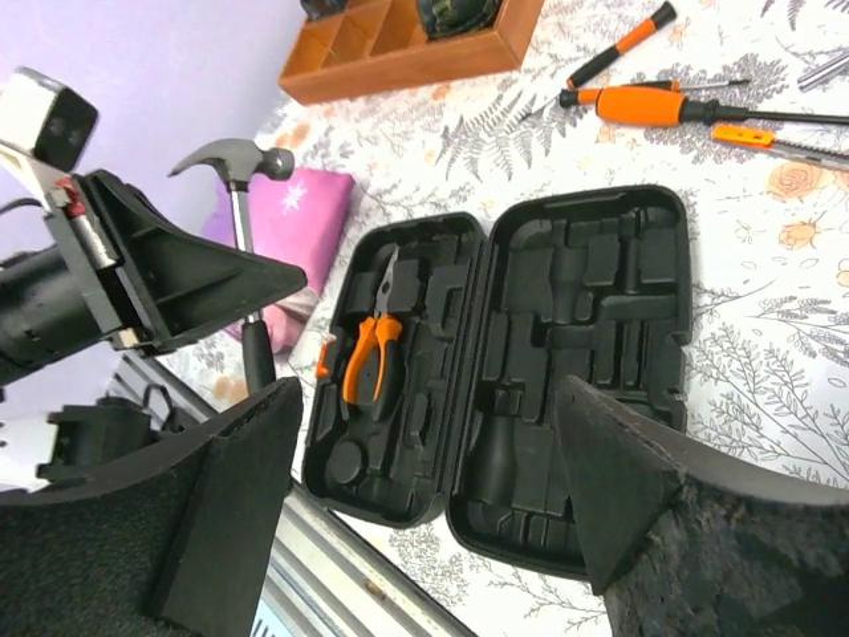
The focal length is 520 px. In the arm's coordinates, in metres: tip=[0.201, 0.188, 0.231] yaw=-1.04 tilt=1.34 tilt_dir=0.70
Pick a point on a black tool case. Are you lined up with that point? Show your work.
Black tool case: pixel (576, 288)
Going straight down, the gripper lands at: (643, 476)
Error right in the image ~ -0.022 m
Error up in the image ~ 0.130 m
Image right, in the arm's axes = (cos(yaw), sin(yaw)) = (cos(-1.04), sin(-1.04)) = (0.506, -0.862)
Image up, in the arm's axes = (-sin(yaw), cos(yaw)) = (0.862, 0.506)
Move = error right * image right + error up * image up = -0.022 * (0.506, -0.862) + 0.130 * (0.862, 0.506) = (0.101, 0.085) m
Target = tip + move = (0.201, 0.188) + (0.101, 0.085) = (0.302, 0.273) m
Distance to move = sqrt(0.101**2 + 0.085**2) = 0.132 m
Lined up (within 0.02 m)? 0.132 >= 0.02, so no
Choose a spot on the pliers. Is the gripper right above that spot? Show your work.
Pliers: pixel (381, 331)
Going straight down, the gripper lands at: (643, 476)
Error right in the image ~ -0.189 m
Error up in the image ~ 0.132 m
Image right, in the arm's axes = (cos(yaw), sin(yaw)) = (cos(-1.04), sin(-1.04)) = (0.506, -0.862)
Image up, in the arm's axes = (-sin(yaw), cos(yaw)) = (0.862, 0.506)
Move = error right * image right + error up * image up = -0.189 * (0.506, -0.862) + 0.132 * (0.862, 0.506) = (0.018, 0.230) m
Target = tip + move = (0.201, 0.188) + (0.018, 0.230) = (0.219, 0.418) m
Distance to move = sqrt(0.018**2 + 0.230**2) = 0.231 m
Lined up (within 0.02 m)? 0.231 >= 0.02, so no
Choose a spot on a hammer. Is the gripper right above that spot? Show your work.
Hammer: pixel (236, 159)
Going straight down, the gripper lands at: (643, 476)
Error right in the image ~ -0.144 m
Error up in the image ~ 0.165 m
Image right, in the arm's axes = (cos(yaw), sin(yaw)) = (cos(-1.04), sin(-1.04)) = (0.506, -0.862)
Image up, in the arm's axes = (-sin(yaw), cos(yaw)) = (0.862, 0.506)
Move = error right * image right + error up * image up = -0.144 * (0.506, -0.862) + 0.165 * (0.862, 0.506) = (0.069, 0.208) m
Target = tip + move = (0.201, 0.188) + (0.069, 0.208) = (0.270, 0.396) m
Distance to move = sqrt(0.069**2 + 0.208**2) = 0.219 m
Lined up (within 0.02 m)? 0.219 >= 0.02, so no
